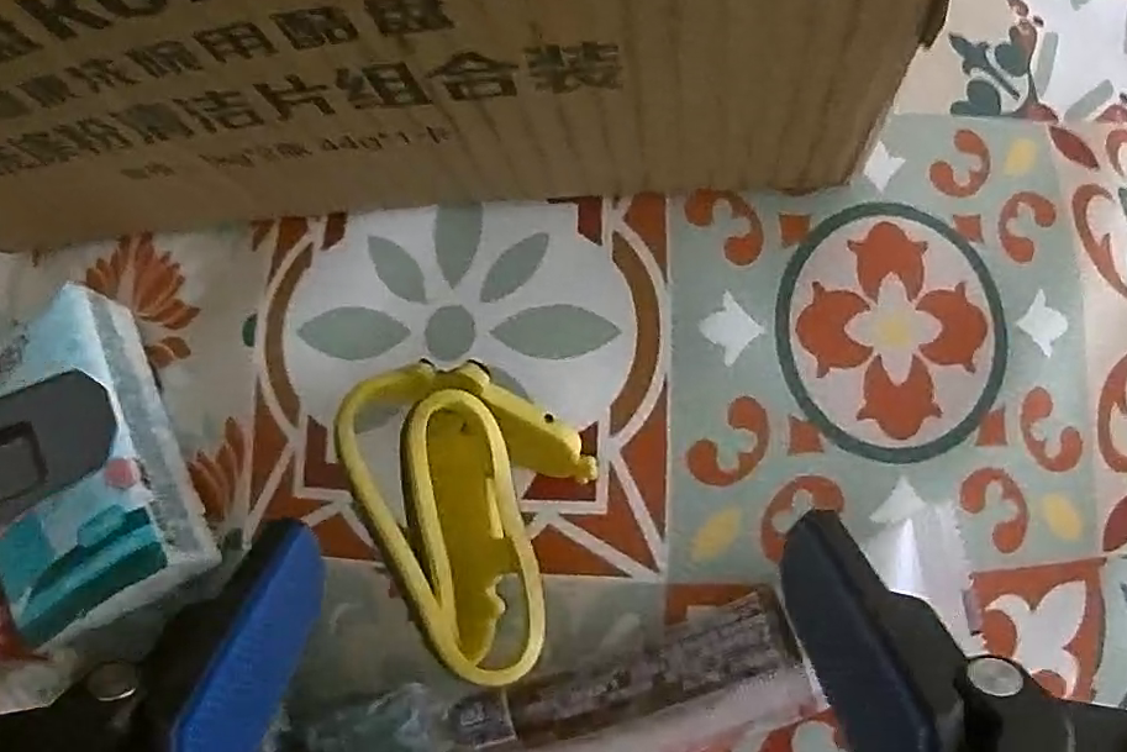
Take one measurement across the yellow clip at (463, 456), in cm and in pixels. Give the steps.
Real size ≈ 5.2 cm
Edge pixels: (417, 364), (543, 617)
Apparent size = √((543 − 417)² + (617 − 364)²) = 283 px
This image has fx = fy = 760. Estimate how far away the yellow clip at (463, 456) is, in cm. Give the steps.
Distance = focal length × real size ÷ apparent size = 760 × 5.2 ÷ 283 = 14.0 cm
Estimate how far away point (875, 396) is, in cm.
14.1
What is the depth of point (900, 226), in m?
0.149
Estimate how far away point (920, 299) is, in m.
0.144
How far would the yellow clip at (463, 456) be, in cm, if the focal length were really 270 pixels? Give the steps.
Distance = focal length × real size ÷ apparent size = 270 × 5.2 ÷ 283 = 5.0 cm
